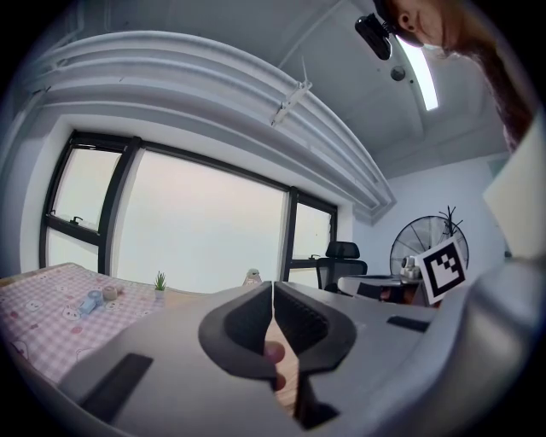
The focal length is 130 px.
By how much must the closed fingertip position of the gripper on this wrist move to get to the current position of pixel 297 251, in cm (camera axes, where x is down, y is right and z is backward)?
(35.6, 29.3, -141.1)

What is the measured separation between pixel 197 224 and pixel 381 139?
11.262 ft

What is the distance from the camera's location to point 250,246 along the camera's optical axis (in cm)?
124.6

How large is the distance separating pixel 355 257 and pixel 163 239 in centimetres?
177.8

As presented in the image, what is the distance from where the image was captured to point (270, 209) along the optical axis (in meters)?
1.422

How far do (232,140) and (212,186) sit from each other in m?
0.461

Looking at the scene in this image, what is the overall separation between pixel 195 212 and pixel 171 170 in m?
0.452

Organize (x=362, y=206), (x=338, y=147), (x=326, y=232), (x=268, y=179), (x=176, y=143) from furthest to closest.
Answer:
(x=362, y=206) → (x=326, y=232) → (x=268, y=179) → (x=338, y=147) → (x=176, y=143)

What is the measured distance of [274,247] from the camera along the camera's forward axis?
1.385m

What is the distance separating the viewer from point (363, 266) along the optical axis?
1.096 m

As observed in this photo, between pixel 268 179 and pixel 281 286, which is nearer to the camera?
pixel 281 286

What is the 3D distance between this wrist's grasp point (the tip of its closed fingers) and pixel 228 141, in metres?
1.078

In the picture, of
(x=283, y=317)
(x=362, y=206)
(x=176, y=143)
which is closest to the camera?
(x=283, y=317)

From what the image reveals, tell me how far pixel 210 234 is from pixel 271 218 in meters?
0.659

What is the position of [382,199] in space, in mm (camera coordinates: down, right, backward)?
(-336, 2000, -1912)

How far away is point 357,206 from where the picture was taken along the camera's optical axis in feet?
6.182

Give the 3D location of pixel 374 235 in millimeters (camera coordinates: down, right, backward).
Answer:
(355, 1989, -2107)

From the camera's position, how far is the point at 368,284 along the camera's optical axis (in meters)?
0.155

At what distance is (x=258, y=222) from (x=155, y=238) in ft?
3.124

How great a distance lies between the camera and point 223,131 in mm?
877

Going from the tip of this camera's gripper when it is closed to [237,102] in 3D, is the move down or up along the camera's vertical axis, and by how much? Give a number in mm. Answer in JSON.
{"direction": "up", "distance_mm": 869}

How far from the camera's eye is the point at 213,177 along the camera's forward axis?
114.4 centimetres

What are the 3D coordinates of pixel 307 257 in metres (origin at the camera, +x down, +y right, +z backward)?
(0.515, 0.454, -1.600)

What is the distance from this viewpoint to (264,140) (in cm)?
106.3

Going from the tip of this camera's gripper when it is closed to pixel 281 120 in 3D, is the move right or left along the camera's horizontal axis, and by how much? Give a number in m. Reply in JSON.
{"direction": "right", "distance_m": 0.057}

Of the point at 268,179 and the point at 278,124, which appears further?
the point at 268,179

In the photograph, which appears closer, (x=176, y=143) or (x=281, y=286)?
(x=281, y=286)
